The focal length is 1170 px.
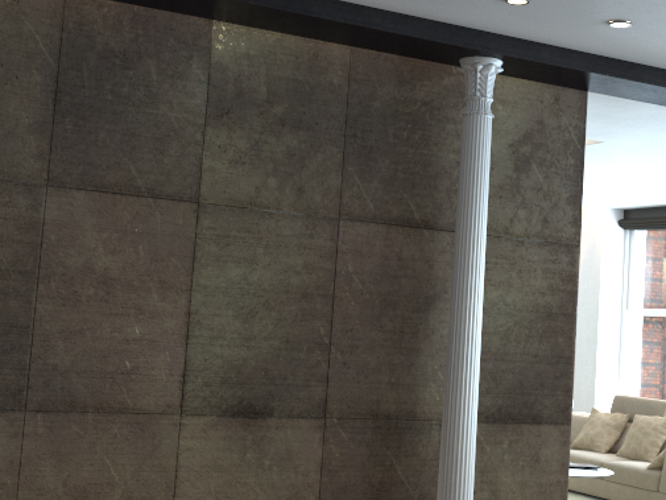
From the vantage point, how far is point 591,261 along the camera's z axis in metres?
13.4

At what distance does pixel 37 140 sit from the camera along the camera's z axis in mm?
5306

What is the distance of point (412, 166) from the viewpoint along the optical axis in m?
6.15

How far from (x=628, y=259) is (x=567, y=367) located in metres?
7.15

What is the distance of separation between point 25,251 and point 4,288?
0.19 meters

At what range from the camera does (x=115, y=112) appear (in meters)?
5.46

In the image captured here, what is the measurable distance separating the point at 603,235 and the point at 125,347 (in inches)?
348

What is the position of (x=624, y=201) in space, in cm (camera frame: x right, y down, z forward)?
(317, -53, 1260)

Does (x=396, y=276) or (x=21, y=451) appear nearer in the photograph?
(x=21, y=451)

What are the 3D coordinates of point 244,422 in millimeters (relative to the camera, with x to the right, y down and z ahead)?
(-424, 832, 5709)

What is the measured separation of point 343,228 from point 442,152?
28.6 inches

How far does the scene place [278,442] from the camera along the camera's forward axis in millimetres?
5785

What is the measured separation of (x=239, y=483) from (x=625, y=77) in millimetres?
2948

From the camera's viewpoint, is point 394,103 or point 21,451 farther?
point 394,103

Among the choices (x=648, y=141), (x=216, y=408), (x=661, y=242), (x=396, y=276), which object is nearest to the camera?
(x=216, y=408)

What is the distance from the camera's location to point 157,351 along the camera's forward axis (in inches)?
218

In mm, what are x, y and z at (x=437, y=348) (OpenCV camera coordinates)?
(552, 522, 6192)

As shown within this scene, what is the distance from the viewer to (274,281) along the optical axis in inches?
228

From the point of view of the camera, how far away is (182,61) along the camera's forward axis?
18.4 ft

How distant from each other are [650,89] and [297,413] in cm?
266

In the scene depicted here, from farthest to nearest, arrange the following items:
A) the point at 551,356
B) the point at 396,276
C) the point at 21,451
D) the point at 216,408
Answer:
the point at 551,356
the point at 396,276
the point at 216,408
the point at 21,451

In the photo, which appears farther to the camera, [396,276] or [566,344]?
[566,344]

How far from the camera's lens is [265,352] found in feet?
18.9
